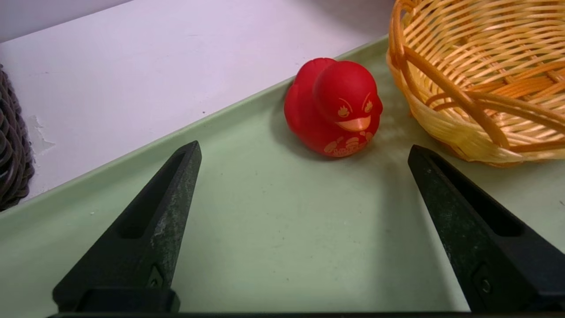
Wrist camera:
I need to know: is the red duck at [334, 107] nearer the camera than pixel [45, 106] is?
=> Yes
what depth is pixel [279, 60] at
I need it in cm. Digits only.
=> 18.3
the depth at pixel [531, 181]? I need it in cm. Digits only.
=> 12.9
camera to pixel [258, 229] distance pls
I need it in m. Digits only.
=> 0.123
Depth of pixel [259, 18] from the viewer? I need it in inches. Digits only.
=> 8.2
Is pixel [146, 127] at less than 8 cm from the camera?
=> No
